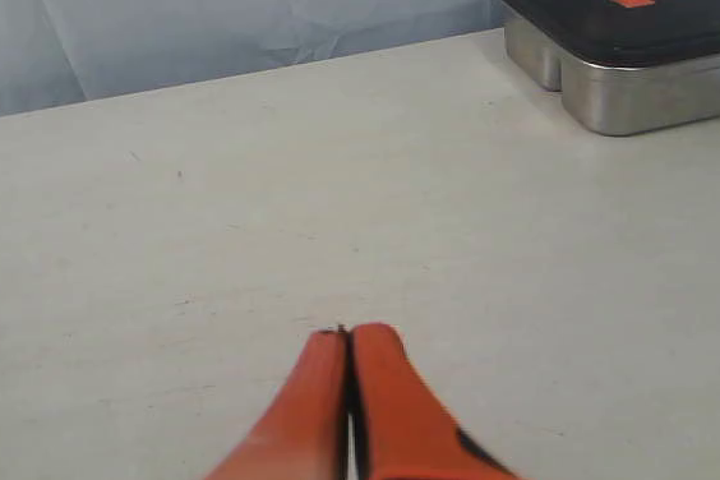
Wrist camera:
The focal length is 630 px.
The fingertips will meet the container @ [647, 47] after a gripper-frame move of 213 mm right, 23 mm up and 352 mm forward.
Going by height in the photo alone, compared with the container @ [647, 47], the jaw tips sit lower.
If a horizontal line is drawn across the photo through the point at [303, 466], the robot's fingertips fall above it.
